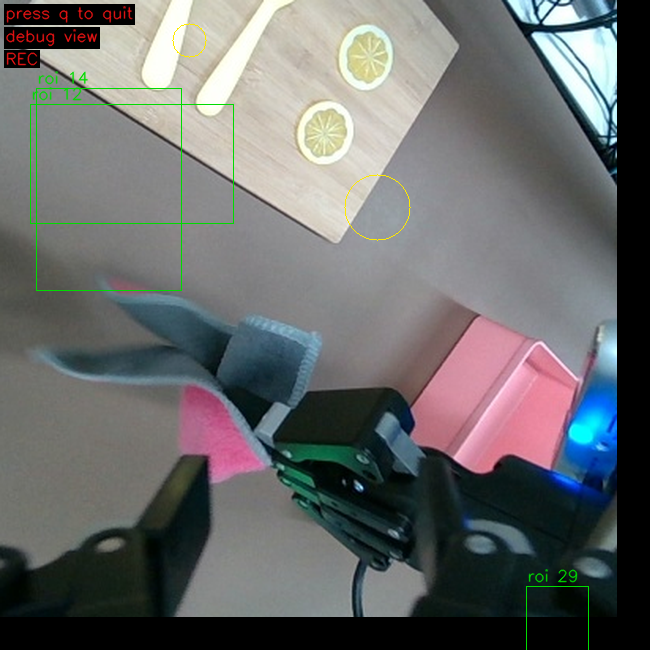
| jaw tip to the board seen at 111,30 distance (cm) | 38.8 |
